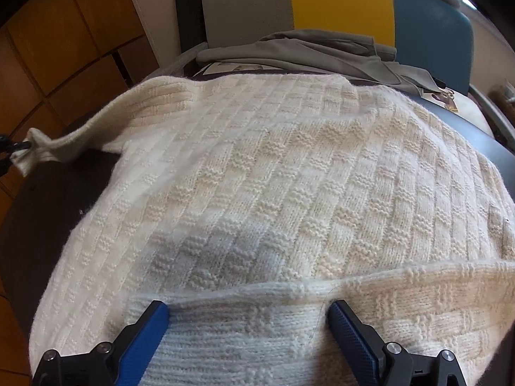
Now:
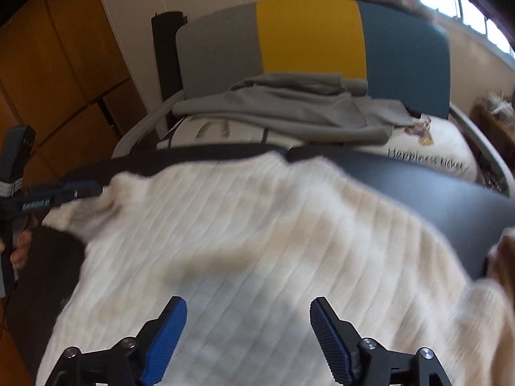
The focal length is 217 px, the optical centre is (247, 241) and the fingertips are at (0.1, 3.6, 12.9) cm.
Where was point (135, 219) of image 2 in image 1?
[190, 118]
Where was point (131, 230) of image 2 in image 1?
[186, 125]
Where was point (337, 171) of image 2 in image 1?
[404, 95]
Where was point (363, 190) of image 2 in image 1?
[430, 112]
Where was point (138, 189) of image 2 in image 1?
[190, 94]
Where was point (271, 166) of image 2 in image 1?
[344, 82]
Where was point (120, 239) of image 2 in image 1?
[171, 135]
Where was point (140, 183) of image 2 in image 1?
[193, 87]
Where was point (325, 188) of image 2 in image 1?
[401, 103]
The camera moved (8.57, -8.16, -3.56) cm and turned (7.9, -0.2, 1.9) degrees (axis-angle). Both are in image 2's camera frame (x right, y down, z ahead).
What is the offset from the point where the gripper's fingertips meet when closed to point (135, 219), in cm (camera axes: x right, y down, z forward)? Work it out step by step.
In image 1: (190, 118)
Lens distortion: too large to triangulate
Estimated depth ~ 25.8 cm
Right of the camera ~ -14.8 cm
Down from the camera ~ -2.9 cm
Offset = (right, down, depth) - fingertips = (-14.8, -2.9, 25.8) - (0.1, 3.6, 12.9) = (-14.9, -6.5, 12.9) cm
Is that point where the fingertips would close? no
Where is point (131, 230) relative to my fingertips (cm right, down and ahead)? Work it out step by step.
In image 1: (186, 125)
Lens distortion: too large to triangulate
Estimated depth ~ 25.1 cm
Right of the camera ~ -15.0 cm
Down from the camera ~ -1.5 cm
Offset = (right, down, depth) - fingertips = (-15.0, -1.5, 25.1) - (0.1, 3.6, 12.9) = (-15.1, -5.1, 12.2) cm
Is that point where the fingertips would close? no
